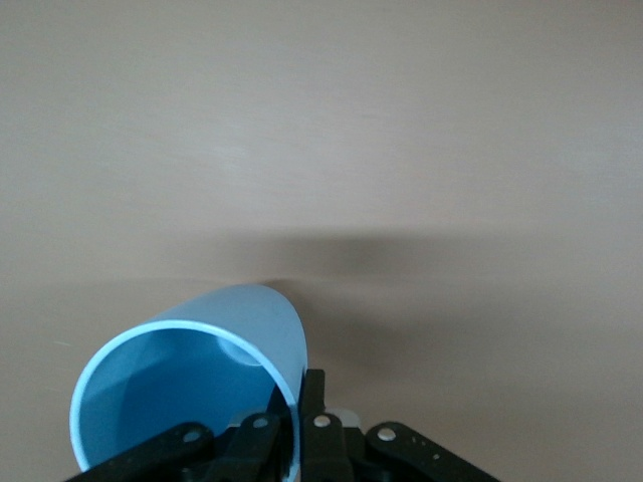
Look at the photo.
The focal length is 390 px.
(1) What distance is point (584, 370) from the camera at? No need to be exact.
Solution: 29 cm
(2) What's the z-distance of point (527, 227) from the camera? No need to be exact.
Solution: 27 cm
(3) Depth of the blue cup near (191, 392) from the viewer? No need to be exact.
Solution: 19 cm
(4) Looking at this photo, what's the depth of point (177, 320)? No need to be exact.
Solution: 13 cm
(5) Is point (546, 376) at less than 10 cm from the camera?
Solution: No
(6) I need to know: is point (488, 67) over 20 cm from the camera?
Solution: Yes
